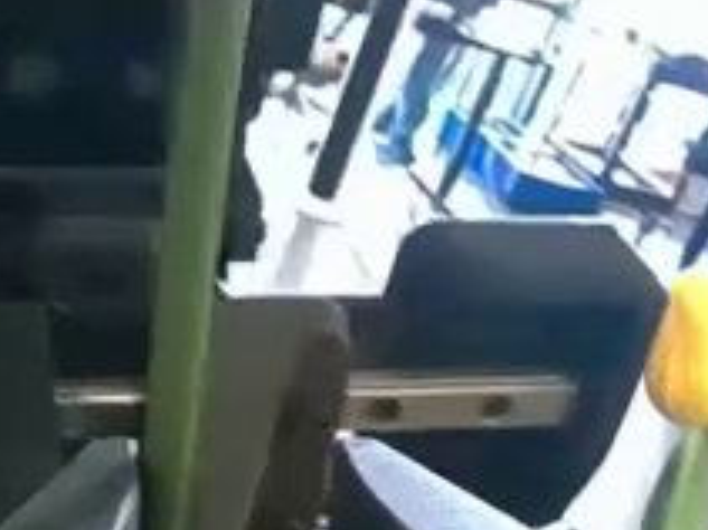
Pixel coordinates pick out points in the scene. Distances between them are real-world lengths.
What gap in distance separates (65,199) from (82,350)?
0.080 feet

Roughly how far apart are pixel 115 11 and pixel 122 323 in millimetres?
49

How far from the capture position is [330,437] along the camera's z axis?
6.45 inches

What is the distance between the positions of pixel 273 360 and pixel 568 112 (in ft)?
15.05

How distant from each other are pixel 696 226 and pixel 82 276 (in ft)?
14.57

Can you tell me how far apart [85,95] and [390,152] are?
4.26 metres

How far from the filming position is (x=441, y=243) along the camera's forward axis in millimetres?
185

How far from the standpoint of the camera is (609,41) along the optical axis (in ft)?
15.03

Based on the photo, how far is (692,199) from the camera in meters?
4.50

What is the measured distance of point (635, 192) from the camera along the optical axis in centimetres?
462.8

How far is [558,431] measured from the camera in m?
0.20

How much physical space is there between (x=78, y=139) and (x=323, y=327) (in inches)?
1.93

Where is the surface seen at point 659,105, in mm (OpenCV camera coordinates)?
(1158, -618, 4577)

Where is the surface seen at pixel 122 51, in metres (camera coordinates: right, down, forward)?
(-0.034, -0.031, 0.160)

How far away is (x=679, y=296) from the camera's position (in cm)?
32.2

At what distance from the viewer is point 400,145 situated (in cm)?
442.5

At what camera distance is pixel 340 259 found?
11.428 feet

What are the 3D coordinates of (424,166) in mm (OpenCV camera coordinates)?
(258, -395, 4538)
